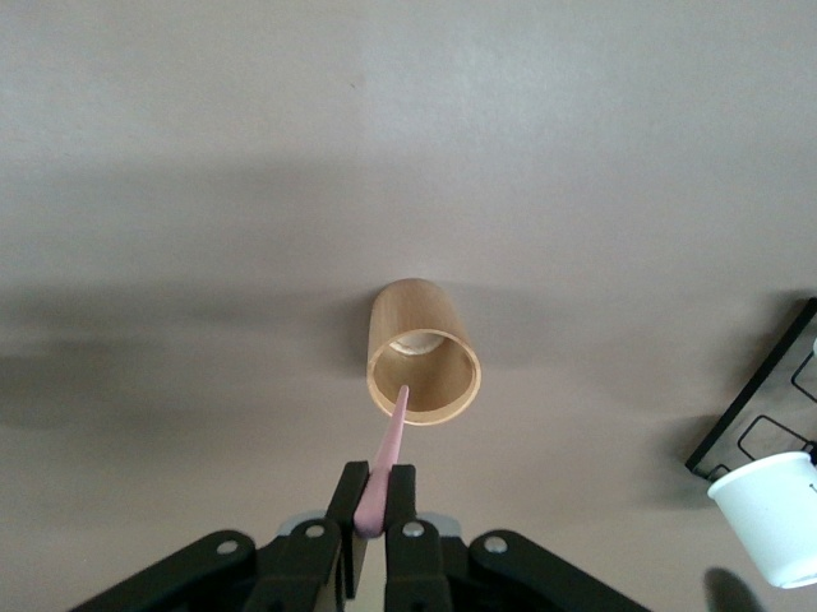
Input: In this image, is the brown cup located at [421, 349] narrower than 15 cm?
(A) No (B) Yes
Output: B
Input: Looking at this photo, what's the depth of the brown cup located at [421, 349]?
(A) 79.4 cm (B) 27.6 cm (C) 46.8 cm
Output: C
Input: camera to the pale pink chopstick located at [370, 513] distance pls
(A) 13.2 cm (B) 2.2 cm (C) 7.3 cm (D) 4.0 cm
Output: A
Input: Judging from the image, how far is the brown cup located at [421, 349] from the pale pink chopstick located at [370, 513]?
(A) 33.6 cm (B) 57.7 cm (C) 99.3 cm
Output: A
